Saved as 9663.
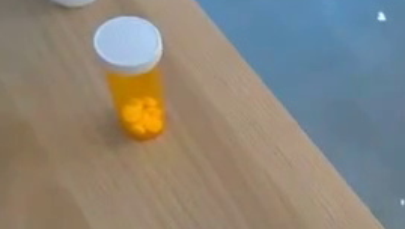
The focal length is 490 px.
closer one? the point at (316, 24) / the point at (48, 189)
the point at (48, 189)

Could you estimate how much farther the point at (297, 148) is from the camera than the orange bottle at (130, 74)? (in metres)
approximately 0.041 m

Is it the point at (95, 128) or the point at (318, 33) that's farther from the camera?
the point at (318, 33)

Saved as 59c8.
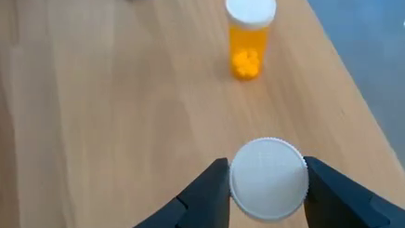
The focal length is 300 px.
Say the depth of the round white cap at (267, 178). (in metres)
approximately 0.093 m

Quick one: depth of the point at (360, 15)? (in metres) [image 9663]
approximately 1.677 m

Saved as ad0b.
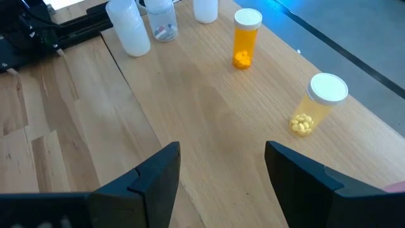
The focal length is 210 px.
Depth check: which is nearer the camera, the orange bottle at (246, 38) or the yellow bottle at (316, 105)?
the yellow bottle

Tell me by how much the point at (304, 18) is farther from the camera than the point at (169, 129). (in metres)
approximately 1.622 m

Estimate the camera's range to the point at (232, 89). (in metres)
approximately 0.226 m

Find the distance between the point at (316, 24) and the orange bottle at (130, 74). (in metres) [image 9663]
approximately 1.521 m

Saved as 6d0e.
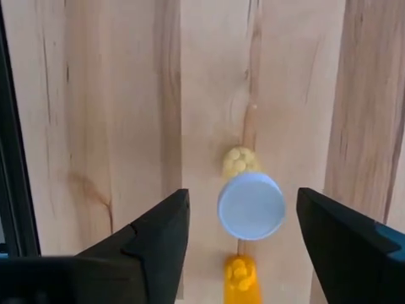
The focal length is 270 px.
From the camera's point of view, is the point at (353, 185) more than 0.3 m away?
no

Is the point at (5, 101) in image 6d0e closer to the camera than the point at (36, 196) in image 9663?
yes

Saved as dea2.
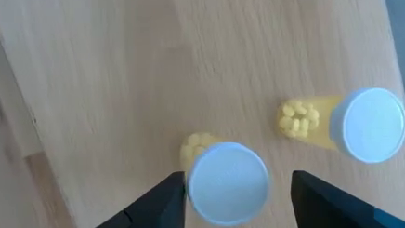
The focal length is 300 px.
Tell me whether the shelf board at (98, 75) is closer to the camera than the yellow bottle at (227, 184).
no

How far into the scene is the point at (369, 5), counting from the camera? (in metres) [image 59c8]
approximately 1.449 m

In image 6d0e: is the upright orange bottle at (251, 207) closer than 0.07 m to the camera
no

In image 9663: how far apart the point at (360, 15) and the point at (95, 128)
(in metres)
approximately 1.580 m

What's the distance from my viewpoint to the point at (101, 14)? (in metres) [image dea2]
approximately 0.144 m

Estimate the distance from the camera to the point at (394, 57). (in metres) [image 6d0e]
approximately 0.143 m

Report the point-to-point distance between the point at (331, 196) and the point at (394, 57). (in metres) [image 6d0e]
approximately 0.087 m

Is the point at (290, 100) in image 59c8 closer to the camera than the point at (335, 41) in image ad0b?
yes

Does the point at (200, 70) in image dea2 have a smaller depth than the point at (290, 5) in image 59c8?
yes

